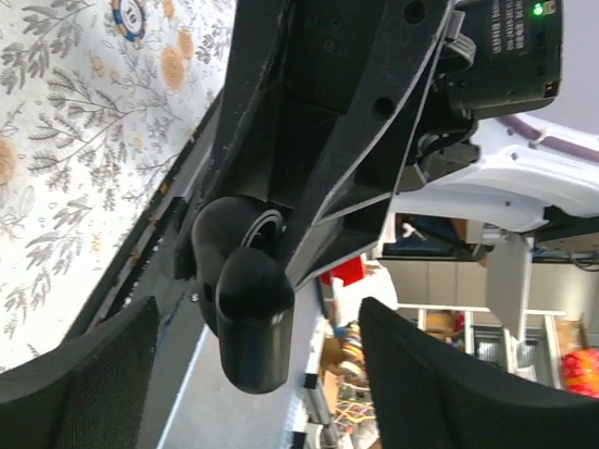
Prompt: Tell me the distance between the surface at (77, 251) and the surface at (38, 262).
Response: Approximately 3.5 cm

Prompt: From where this photo was taken, how far away is the surface at (445, 299)?
Response: Approximately 492.0 cm

Prompt: Which is nearer to the camera, would you say: the surface at (410, 375) or the surface at (239, 376)?
Response: The surface at (410, 375)

Prompt: If I'm looking through this camera, how far away is the surface at (77, 251)?
Response: Approximately 31.3 cm

Prompt: I need to know which is nearer the camera, the surface at (498, 285) or the surface at (14, 7).
Response: The surface at (14, 7)

Prompt: Report the depth value at the surface at (38, 262).
Response: Approximately 28.0 cm

